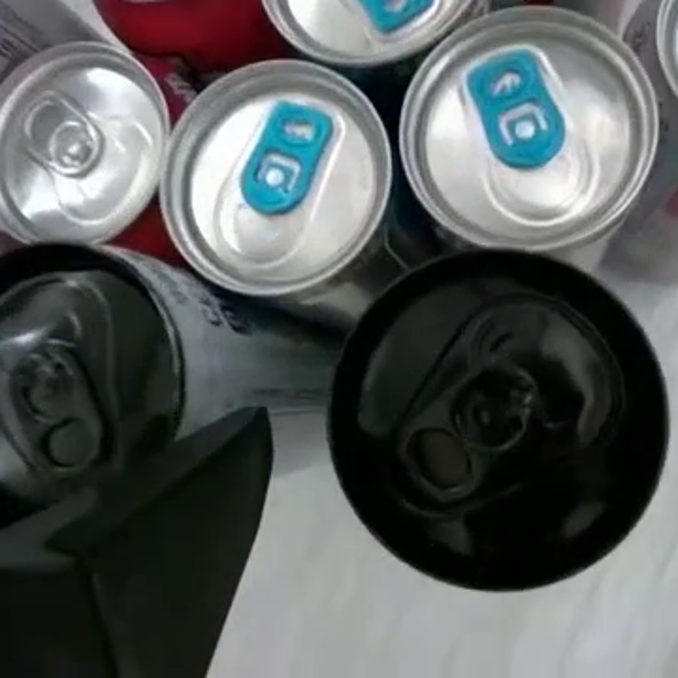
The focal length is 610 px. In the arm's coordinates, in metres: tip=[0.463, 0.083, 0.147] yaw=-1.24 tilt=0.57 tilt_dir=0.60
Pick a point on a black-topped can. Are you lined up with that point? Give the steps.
Black-topped can: at (498, 419)
Spot straight below the gripper: (489, 442)
Gap right in the picture: about 0.001 m
Gap up in the picture: about 0.004 m
Picture right, in the arm's axes = (cos(yaw), sin(yaw)) = (cos(-1.24), sin(-1.24)) = (0.325, -0.946)
Picture up, in the arm's axes = (-sin(yaw), cos(yaw)) = (0.946, 0.325)
Move = gap right * picture right + gap up * picture up = 0.001 * (0.325, -0.946) + 0.004 * (0.946, 0.325) = (0.004, 0.000) m
Target = tip + move = (0.463, 0.083) + (0.004, 0.000) = (0.467, 0.083) m
Distance to move = sqrt(0.004^2 + 0.000^2) = 0.004 m
Lined up (within 0.02 m)? 0.004 < 0.02, so yes
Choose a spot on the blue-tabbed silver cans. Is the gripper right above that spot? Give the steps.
Blue-tabbed silver cans: at (528, 125)
Spot straight below the gripper: (489, 442)
Gap right in the picture: about 0.008 m
Gap up in the picture: about 0.064 m
Picture right, in the arm's axes = (cos(yaw), sin(yaw)) = (cos(-1.24), sin(-1.24)) = (0.325, -0.946)
Picture up, in the arm's axes = (-sin(yaw), cos(yaw)) = (0.946, 0.325)
Move = gap right * picture right + gap up * picture up = 0.008 * (0.325, -0.946) + 0.064 * (0.946, 0.325) = (0.063, 0.013) m
Target = tip + move = (0.463, 0.083) + (0.063, 0.013) = (0.526, 0.096) m
Distance to move = sqrt(0.063^2 + 0.013^2) = 0.064 m
Lined up (within 0.02 m)? 0.064 >= 0.02, so no
